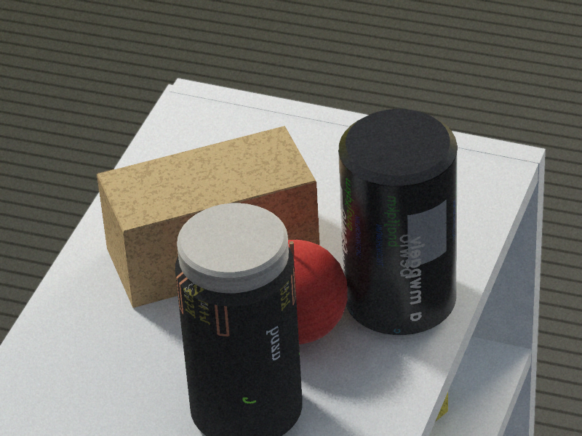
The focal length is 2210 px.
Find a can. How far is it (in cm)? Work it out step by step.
Pixel: (399, 220)
Edges: (397, 109), (397, 334)
Size in pixels = 334 − 109 = 225 px
Actual size ≈ 13.3 cm
Depth = focal length × actual size ÷ size in pixels = 2210 × 13.3 ÷ 225 = 130.6 cm
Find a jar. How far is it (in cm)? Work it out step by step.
Pixel: (239, 322)
Edges: (181, 324), (296, 317)
Size in pixels = √((296 − 181)² + (324 − 317)²) = 115 px
Actual size ≈ 6.2 cm
Depth = focal length × actual size ÷ size in pixels = 2210 × 6.2 ÷ 115 = 119.1 cm
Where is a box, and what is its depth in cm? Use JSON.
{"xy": [193, 187], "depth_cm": 129.8}
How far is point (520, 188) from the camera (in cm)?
137.8
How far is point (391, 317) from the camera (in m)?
1.27
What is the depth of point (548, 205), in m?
3.04
